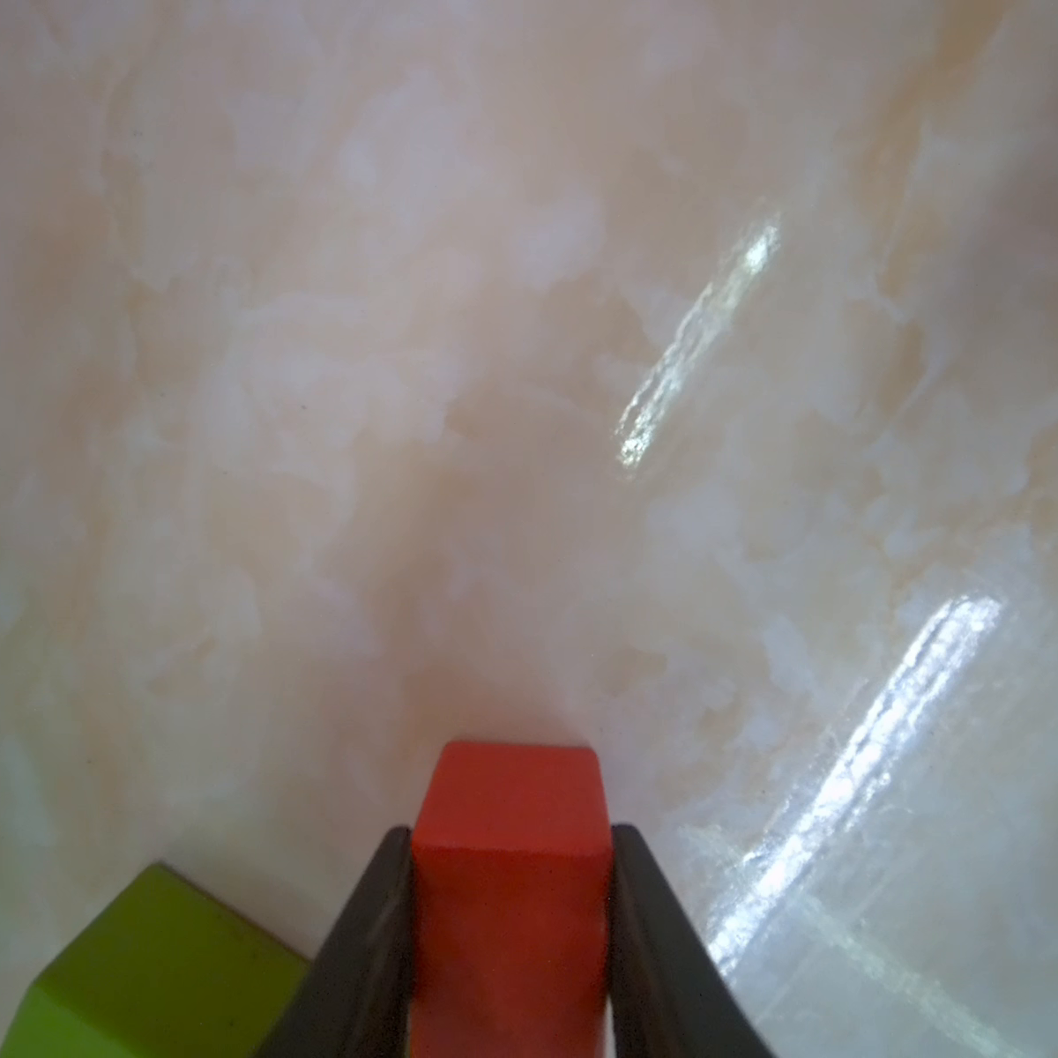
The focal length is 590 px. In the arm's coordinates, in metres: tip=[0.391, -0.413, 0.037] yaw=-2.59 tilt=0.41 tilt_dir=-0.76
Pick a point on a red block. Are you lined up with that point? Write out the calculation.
Red block: at (503, 807)
Spot straight below the gripper: (513, 853)
Offset right in the image ≈ -0.001 m
Offset up in the image ≈ 0.010 m
Image right, in the arm's axes = (cos(yaw), sin(yaw)) = (cos(-2.59), sin(-2.59)) = (-0.852, -0.524)
Image up, in the arm's axes = (-sin(yaw), cos(yaw)) = (0.524, -0.852)
Move = offset right · image right + offset up · image up = -0.001 · (-0.852, -0.524) + 0.010 · (0.524, -0.852) = (0.006, -0.008) m
Target = tip + move = (0.391, -0.413) + (0.006, -0.008) = (0.397, -0.421) m
Distance to move = √(0.006² + (-0.008)²) = 0.010 m
Lined up (within 0.02 m)? 0.010 < 0.02, so yes
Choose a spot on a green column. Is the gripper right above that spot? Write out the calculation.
Green column: at (151, 972)
Spot straight below the gripper: (513, 853)
Offset right in the image ≈ -0.065 m
Offset up in the image ≈ -0.025 m
Image right, in the arm's axes = (cos(yaw), sin(yaw)) = (cos(-2.59), sin(-2.59)) = (-0.852, -0.524)
Image up, in the arm's axes = (-sin(yaw), cos(yaw)) = (0.524, -0.852)
Move = offset right · image right + offset up · image up = -0.065 · (-0.852, -0.524) + (-0.025) · (0.524, -0.852) = (0.042, 0.055) m
Target = tip + move = (0.391, -0.413) + (0.042, 0.055) = (0.433, -0.358) m
Distance to move = √(0.042² + 0.055²) = 0.069 m
Lined up (within 0.02 m)? 0.069 ≥ 0.02, so no
